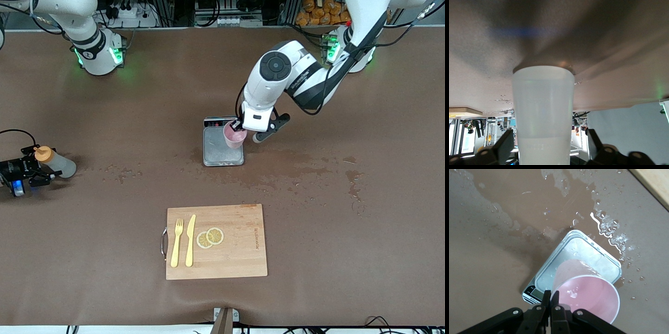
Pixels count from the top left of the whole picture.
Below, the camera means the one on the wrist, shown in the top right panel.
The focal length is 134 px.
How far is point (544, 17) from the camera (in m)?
0.067
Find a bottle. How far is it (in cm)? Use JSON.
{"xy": [543, 110], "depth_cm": 12.1}
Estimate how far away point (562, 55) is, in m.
0.109
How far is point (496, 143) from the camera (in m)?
0.121
